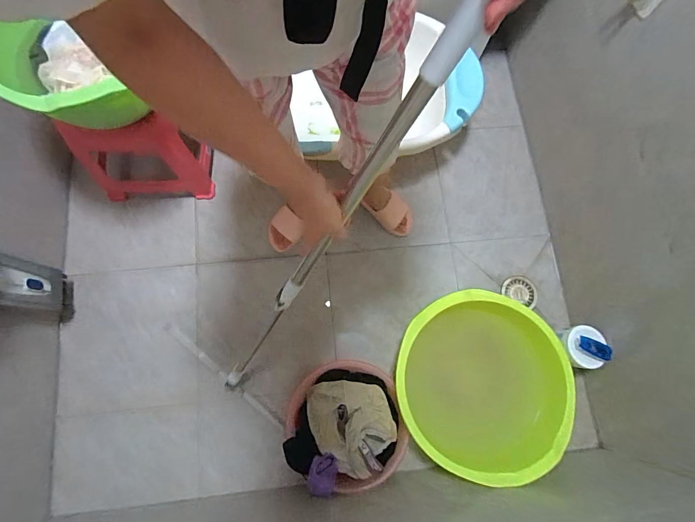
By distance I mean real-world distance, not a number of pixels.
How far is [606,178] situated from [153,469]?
1444 millimetres

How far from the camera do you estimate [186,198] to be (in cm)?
113.4

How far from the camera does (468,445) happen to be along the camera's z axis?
965 mm

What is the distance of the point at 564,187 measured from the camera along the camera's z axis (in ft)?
3.825

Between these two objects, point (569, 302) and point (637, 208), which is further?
point (569, 302)

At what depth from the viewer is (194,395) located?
1027mm

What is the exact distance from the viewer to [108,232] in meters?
1.068

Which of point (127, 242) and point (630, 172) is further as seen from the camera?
point (127, 242)

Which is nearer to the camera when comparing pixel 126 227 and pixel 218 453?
pixel 218 453

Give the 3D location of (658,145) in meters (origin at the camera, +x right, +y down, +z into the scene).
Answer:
(0.685, -0.255, 0.824)

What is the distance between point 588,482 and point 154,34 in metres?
1.330

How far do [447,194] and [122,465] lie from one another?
1.228 metres

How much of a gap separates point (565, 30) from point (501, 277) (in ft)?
2.323

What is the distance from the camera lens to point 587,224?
1060 mm

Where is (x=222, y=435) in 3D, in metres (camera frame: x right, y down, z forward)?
(-0.347, 0.482, 0.985)

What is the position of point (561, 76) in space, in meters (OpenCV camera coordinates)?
(0.619, -0.537, 1.075)

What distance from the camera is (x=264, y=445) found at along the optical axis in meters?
0.957

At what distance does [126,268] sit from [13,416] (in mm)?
435

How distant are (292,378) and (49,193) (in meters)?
0.898

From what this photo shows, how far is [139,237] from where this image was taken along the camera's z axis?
3.580 ft

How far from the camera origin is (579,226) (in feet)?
3.570
